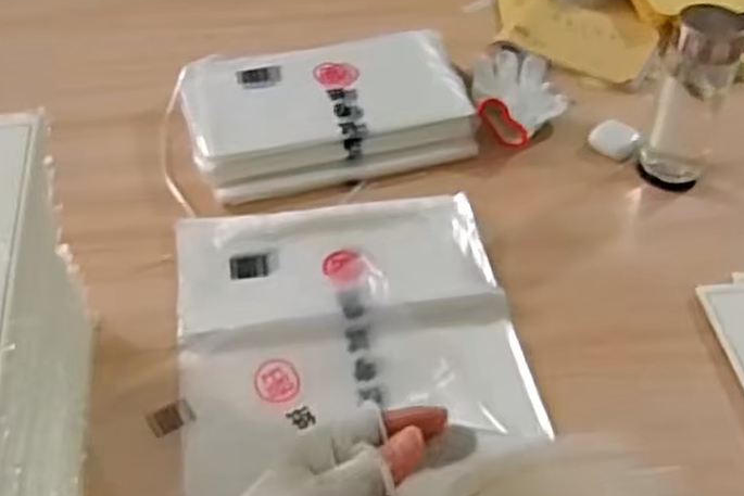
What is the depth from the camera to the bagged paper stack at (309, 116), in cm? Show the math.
Edge pixels: (189, 138), (466, 85)
Physical size parallel to the image plane: about 31.6 cm
Apparent size = sqrt((466 - 189)^2 + (138 - 85)^2) = 282 px
Focal length: about 850 px
Distance from the camera = focal length * physical size / apparent size = 850 * 31.6 / 282 = 95.2 cm
